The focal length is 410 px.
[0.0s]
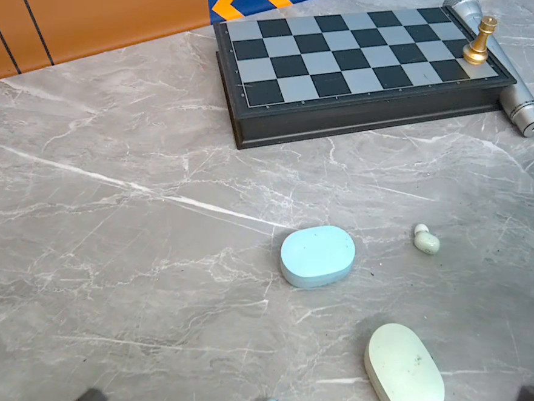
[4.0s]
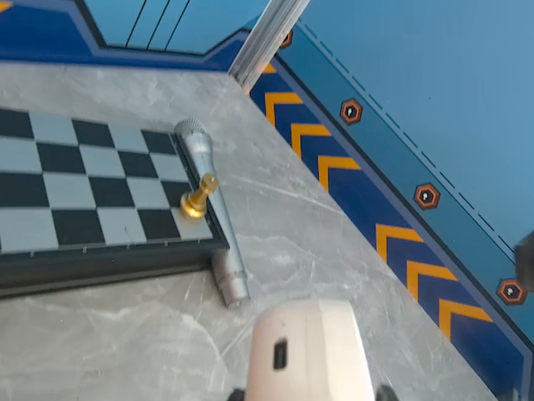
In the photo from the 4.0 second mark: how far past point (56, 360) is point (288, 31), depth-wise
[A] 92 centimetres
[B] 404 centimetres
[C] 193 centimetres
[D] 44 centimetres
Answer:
D
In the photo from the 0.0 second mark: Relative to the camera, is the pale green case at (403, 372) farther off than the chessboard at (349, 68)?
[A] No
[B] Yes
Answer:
A
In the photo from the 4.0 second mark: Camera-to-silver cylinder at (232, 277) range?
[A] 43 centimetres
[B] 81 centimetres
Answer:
A
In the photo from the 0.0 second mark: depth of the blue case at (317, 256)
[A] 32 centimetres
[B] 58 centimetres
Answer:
A
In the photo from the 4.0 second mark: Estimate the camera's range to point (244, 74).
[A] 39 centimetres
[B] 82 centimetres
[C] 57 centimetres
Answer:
B
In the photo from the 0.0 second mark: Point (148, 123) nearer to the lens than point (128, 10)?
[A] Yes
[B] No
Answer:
A
